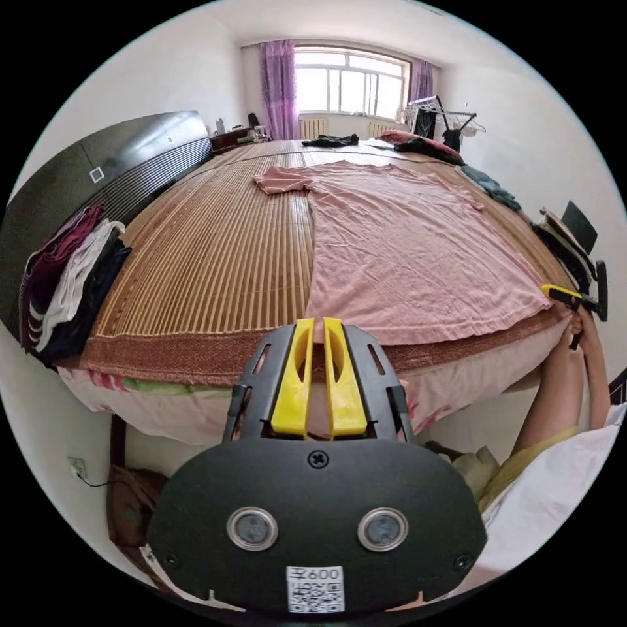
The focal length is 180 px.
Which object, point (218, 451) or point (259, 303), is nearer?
point (218, 451)

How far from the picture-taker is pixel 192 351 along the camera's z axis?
8.49 inches

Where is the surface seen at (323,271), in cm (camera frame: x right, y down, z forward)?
(1.0, -8.0, 29.6)

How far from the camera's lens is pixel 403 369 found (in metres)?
0.21

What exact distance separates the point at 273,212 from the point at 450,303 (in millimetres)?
441

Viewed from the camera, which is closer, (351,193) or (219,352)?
(219,352)

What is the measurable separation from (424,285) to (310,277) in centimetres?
19.1

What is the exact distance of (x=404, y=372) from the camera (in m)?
0.21

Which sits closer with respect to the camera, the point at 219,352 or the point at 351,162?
the point at 219,352

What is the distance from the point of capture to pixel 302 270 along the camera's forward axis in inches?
11.93

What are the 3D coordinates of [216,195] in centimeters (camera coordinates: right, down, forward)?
(-36.2, -44.6, 51.4)

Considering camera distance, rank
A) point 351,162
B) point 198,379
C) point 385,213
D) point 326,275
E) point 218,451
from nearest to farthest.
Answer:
point 218,451, point 198,379, point 326,275, point 385,213, point 351,162

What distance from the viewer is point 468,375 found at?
0.22 metres

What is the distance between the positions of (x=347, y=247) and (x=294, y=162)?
733 millimetres

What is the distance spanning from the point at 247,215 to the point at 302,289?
0.30 metres

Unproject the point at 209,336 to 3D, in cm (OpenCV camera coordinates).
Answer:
(-15.1, 2.2, 23.1)

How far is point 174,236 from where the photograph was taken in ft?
1.25

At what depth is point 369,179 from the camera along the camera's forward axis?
1.795 feet

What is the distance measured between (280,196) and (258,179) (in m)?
0.20

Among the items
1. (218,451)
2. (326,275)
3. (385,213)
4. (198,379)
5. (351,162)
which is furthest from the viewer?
(351,162)

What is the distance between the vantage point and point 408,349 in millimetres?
222

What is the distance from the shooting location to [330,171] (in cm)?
60.0

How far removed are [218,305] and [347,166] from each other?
2.663ft
